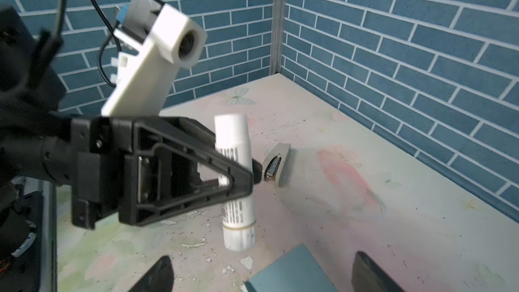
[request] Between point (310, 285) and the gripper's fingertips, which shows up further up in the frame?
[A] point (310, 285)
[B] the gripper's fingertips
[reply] [B] the gripper's fingertips
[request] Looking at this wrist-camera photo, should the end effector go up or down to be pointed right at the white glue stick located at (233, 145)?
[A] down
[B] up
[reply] [B] up
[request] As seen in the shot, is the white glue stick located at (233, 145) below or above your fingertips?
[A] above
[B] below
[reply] [A] above
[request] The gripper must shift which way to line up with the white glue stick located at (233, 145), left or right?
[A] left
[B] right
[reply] [A] left
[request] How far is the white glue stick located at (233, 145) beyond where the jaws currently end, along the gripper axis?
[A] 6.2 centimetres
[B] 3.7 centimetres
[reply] [A] 6.2 centimetres
